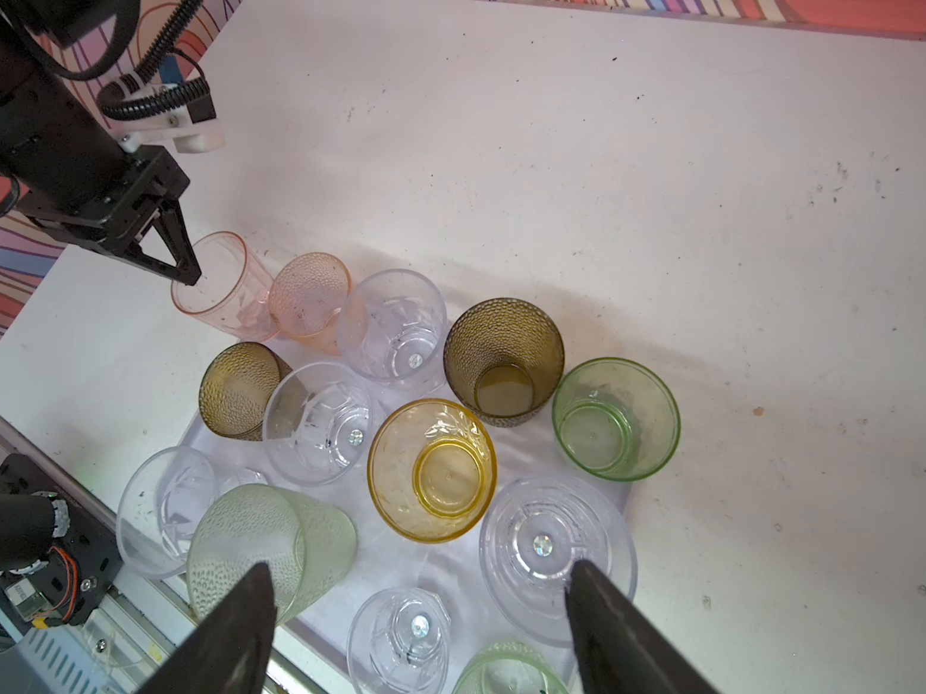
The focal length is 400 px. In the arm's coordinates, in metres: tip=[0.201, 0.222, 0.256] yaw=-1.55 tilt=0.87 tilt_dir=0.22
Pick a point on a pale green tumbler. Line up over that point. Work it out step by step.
Pale green tumbler: at (614, 420)
Where the gripper would land: (480, 544)
Error right in the image: about 0.111 m
Error up in the image: about 0.084 m
Image right, in the arm's axes = (cos(yaw), sin(yaw)) = (cos(-1.55), sin(-1.55)) = (0.021, -1.000)
Image up, in the arm's axes = (-sin(yaw), cos(yaw)) = (1.000, 0.021)
Move = error right * image right + error up * image up = 0.111 * (0.021, -1.000) + 0.084 * (1.000, 0.021) = (0.086, -0.109) m
Goal = tip + move = (0.201, 0.222) + (0.086, -0.109) = (0.287, 0.113) m
Distance to move = sqrt(0.086^2 + (-0.109)^2) = 0.139 m
Lined up before the move (within 0.02 m)? 0.139 >= 0.02, so no
